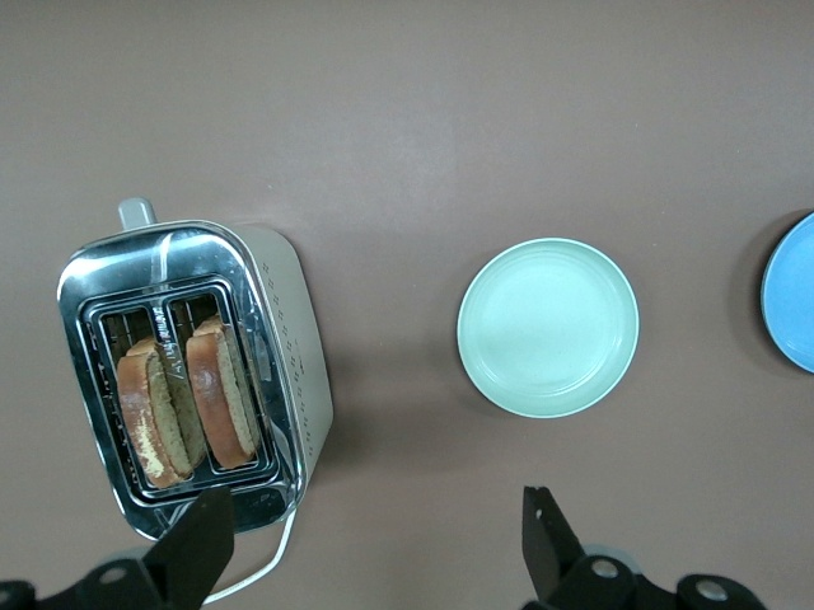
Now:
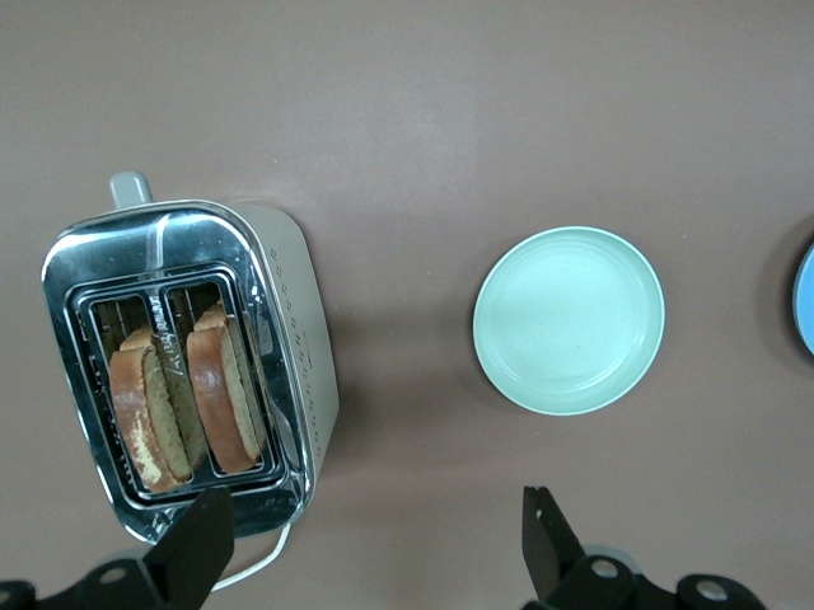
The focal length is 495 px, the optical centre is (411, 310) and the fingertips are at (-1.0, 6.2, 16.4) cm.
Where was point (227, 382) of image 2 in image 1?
[223, 381]
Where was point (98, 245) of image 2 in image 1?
[108, 263]
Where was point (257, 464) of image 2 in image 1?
[252, 461]
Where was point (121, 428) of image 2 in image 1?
[127, 427]
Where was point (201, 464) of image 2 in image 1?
[201, 463]
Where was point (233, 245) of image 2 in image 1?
[228, 260]
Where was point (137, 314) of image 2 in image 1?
[143, 327]
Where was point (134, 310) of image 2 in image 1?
[139, 323]
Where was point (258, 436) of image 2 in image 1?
[253, 435]
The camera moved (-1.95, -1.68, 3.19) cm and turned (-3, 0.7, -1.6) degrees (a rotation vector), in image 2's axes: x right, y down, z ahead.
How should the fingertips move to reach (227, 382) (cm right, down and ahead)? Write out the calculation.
In image 1: (223, 381)
Lens distortion: small
Corrected for the turn = (223, 381) rotated by (3, -0.7, 1.6) degrees = (216, 350)
Disparity in y = 350 - 382 = -32 px
Pixels from centre = 350 - 310 = 40 px
Depth = (focal length · move down - pixels from centre · move ahead) / disparity = (495 · (-1.68) - 40 · 3.19) / (-32) = (-831.6 - 127.6) / (-32) = -959.2 / (-32) = 30.0 cm
Right of the camera = (x - centre x) · depth / focal length = (227 - 411) · 30.0 / 495 = -11.2 cm
Down from the camera = (y - centre y) · depth / focal length = (382 - 310) · 30.0 / 495 = 4.4 cm
From the fingertips = (right, down, depth) - fingertips = (-11.2, 4.4, 30.0) - (-1.0, 6.2, 16.4) = (-10.2, -1.8, 13.6) cm
Is that point where the fingertips would close? no
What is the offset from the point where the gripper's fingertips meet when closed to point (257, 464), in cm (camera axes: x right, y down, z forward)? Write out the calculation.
In image 1: (252, 461)
Lens distortion: small
Corrected for the turn = (252, 461) rotated by (3, -0.7, 1.6) degrees = (244, 429)
Disparity in y = 429 - 464 = -35 px
Pixels from centre = 429 - 310 = 119 px
Depth = (focal length · move down - pixels from centre · move ahead) / disparity = (495 · (-1.68) - 119 · 3.19) / (-35) = (-831.6 - 379.61) / (-35) = -1211.21 / (-35) = 34.6 cm
Right of the camera = (x - centre x) · depth / focal length = (257 - 411) · 34.6 / 495 = -10.8 cm
Down from the camera = (y - centre y) · depth / focal length = (464 - 310) · 34.6 / 495 = 10.8 cm
From the fingertips = (right, down, depth) - fingertips = (-10.8, 10.8, 34.6) - (-1.0, 6.2, 16.4) = (-9.8, 4.6, 18.2) cm
Is that point where the fingertips would close? no
